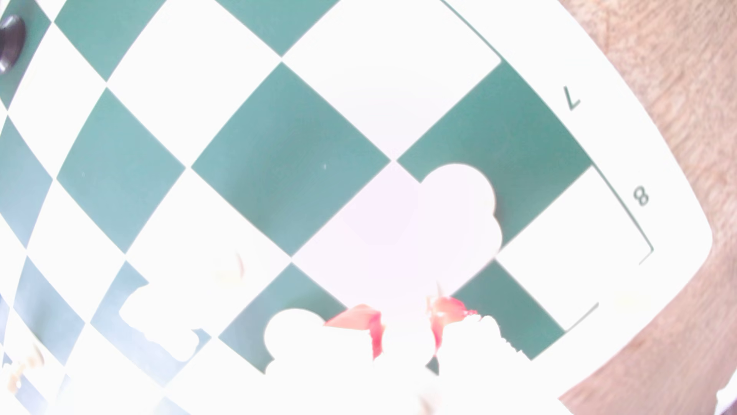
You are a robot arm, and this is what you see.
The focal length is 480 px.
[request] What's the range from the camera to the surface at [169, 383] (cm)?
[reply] 13.8 cm.
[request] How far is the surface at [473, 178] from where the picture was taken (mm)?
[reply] 113 mm.
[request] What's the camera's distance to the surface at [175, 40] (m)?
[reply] 0.102 m.
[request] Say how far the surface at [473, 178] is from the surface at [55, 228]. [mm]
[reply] 131 mm.
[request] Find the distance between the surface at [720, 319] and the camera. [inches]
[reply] 5.3 in.
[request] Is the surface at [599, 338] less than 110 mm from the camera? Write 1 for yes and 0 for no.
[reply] 0
